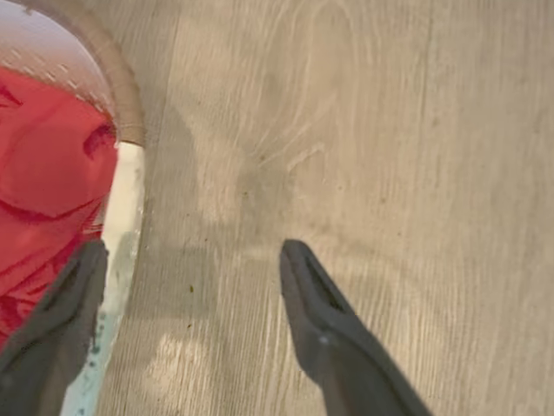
### Find the distance between point (2, 70) and the camera. Round it. Tell me briefly.
20 cm, roughly.

### Which of these two is further from the camera: point (454, 298), point (86, 45)? Answer in a sentence.
The more distant is point (454, 298).

### Distance of point (210, 190) from camera < 60 cm? (Y/N)
Y.

### Depth to point (546, 218), please. Round it. Tell me briefly.
Roughly 34 cm from the viewpoint.

